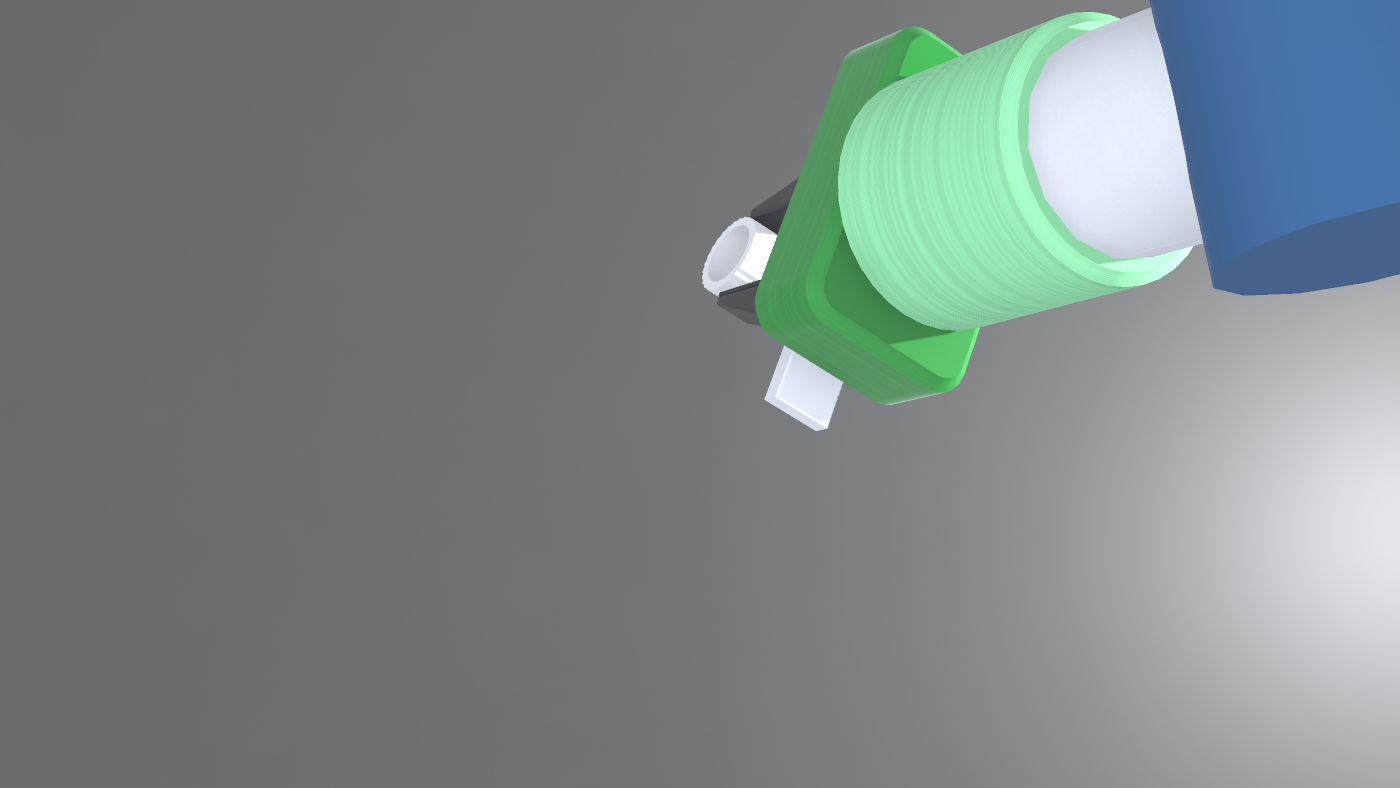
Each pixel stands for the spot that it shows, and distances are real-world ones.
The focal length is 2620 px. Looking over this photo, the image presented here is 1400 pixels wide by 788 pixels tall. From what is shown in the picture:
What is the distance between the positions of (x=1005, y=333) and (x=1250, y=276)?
1.775 ft

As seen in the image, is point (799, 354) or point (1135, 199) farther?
point (799, 354)

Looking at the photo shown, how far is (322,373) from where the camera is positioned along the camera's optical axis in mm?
1086

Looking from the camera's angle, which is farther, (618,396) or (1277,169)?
(618,396)

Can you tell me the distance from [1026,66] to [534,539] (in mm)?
509

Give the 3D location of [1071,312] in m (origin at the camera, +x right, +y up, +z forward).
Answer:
(0.156, 0.034, 1.101)

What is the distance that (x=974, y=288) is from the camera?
0.632 meters

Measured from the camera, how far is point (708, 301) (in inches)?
43.20

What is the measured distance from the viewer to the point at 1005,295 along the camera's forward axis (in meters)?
0.630

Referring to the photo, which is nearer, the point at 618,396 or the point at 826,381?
the point at 826,381

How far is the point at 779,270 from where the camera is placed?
665mm

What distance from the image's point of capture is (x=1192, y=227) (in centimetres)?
58.3

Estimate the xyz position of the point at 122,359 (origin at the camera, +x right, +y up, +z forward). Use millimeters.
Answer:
(-239, 14, 1085)

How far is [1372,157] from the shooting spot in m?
0.517

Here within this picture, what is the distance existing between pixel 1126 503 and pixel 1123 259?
1.591 feet

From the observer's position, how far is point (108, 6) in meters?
1.118

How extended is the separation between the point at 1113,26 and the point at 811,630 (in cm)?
50.7

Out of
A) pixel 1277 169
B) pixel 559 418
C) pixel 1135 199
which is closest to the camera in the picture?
pixel 1277 169

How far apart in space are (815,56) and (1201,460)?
0.776 feet

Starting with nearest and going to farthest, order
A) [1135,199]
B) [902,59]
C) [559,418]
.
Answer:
[1135,199] < [902,59] < [559,418]

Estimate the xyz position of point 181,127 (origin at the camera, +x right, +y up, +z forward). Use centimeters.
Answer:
(-21.9, 11.2, 110.7)

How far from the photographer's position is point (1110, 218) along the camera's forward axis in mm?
592

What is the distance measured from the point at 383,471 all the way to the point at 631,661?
129 mm
